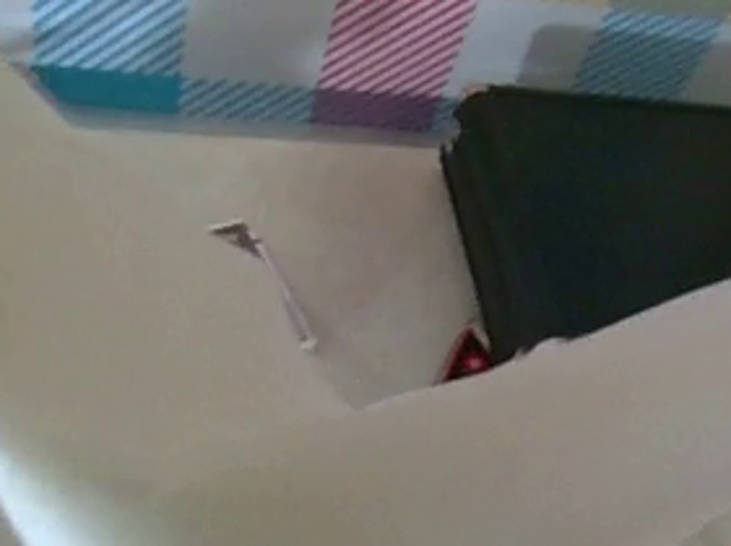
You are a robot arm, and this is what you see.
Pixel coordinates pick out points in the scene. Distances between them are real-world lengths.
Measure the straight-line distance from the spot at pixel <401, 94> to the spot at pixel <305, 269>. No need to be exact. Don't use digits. Eighteen centimetres.
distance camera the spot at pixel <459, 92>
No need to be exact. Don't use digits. Seventy-two centimetres.
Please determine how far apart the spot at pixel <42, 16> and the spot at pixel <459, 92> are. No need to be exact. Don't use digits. Twenty-seven centimetres.
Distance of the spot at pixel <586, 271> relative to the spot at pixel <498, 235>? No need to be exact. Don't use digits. Five centimetres.
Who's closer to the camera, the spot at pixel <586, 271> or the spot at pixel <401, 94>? The spot at pixel <586, 271>.
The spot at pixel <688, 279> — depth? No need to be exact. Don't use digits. Fifty-five centimetres.
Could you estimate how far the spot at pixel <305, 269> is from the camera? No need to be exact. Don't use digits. Fifty-nine centimetres.
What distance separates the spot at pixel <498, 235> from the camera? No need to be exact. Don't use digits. Fifty-five centimetres.
